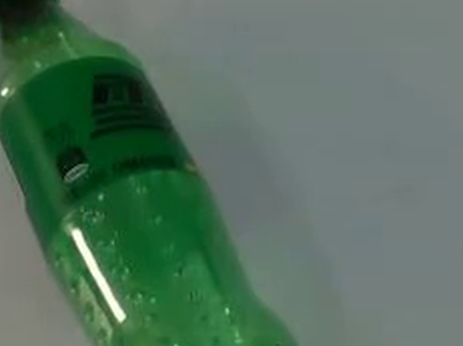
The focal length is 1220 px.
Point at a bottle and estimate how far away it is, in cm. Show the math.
Position in the image: (123, 213)
Endpoints: (44, 252), (195, 168)
Apparent span = sqrt((195 - 44)^2 + (252 - 168)^2) = 173 px
Real span: about 5.7 cm
Depth = focal length * real span / apparent span = 1220 * 5.7 / 173 = 40.2 cm
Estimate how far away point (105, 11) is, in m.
0.541
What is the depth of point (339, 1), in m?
0.543
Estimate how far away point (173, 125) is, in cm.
45.3
